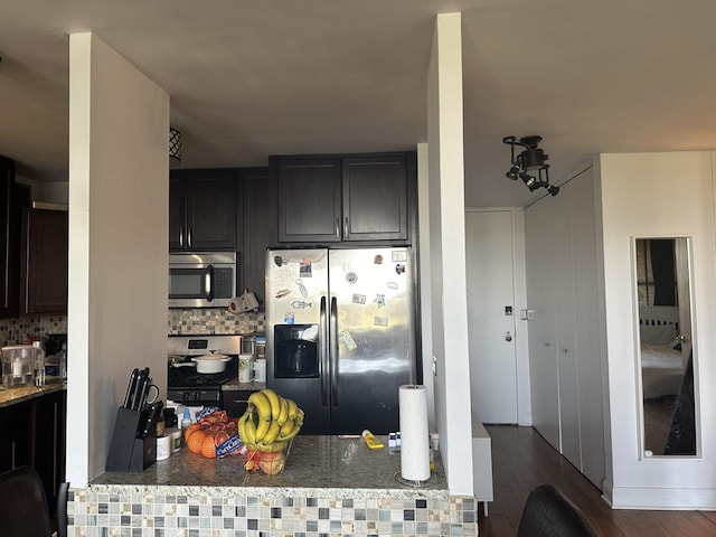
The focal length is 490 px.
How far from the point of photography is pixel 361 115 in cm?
251

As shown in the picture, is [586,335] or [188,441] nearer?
[188,441]

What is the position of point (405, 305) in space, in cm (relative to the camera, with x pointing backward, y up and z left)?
(-304, -23, -30)

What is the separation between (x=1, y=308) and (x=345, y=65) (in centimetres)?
283

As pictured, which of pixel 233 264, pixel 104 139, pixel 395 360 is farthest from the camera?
pixel 233 264

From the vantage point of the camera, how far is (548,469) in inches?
156

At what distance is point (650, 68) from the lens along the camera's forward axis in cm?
201

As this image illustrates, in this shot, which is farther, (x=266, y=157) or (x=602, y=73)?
(x=266, y=157)

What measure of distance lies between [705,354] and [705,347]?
0.14 ft

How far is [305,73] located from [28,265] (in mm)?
2609

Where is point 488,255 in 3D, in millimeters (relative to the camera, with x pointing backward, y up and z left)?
(-5391, 142, -1434)

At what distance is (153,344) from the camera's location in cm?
207

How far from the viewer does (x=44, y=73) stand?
199 centimetres

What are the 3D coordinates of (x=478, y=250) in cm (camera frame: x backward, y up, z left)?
(-541, 20, -133)

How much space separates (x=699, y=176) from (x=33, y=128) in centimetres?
408

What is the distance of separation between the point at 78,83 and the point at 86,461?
126 cm

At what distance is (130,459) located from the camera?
1695 mm

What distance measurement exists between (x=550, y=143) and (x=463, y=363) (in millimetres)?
2097

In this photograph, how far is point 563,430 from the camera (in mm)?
4277

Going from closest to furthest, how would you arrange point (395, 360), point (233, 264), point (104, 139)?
point (104, 139)
point (395, 360)
point (233, 264)

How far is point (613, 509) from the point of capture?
3.19 m

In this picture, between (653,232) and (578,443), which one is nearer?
(653,232)

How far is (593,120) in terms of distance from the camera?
2.63 meters
